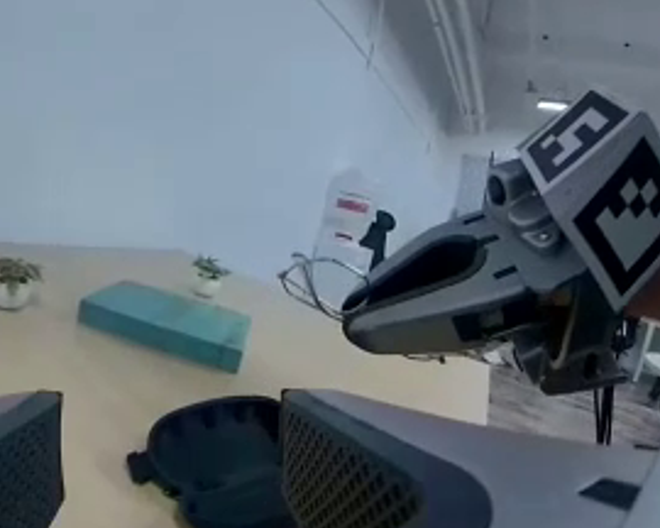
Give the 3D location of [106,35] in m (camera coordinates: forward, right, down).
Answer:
(0.812, -0.610, -0.684)

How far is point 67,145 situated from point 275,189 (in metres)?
1.16

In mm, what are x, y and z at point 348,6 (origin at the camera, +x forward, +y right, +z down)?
(2199, 240, -1672)

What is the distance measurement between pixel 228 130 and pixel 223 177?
0.657ft

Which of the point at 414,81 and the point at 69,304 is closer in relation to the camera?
the point at 69,304

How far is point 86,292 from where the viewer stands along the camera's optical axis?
1.926 ft

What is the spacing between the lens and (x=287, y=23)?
1.63 metres

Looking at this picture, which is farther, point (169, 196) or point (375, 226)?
point (375, 226)

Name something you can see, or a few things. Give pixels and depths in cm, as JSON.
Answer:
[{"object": "dark case", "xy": [218, 465], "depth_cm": 29.3}]

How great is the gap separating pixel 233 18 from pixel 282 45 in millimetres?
383

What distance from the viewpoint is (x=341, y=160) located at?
253.6 centimetres

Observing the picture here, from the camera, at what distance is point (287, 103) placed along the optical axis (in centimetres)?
178.9

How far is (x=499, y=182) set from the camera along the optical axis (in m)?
0.23

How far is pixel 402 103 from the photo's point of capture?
3551 mm

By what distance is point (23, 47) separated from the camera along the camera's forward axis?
1.978 feet

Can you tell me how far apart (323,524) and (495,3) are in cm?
550.7

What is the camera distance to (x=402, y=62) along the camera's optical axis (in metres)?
3.36

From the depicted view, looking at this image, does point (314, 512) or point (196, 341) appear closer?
point (314, 512)
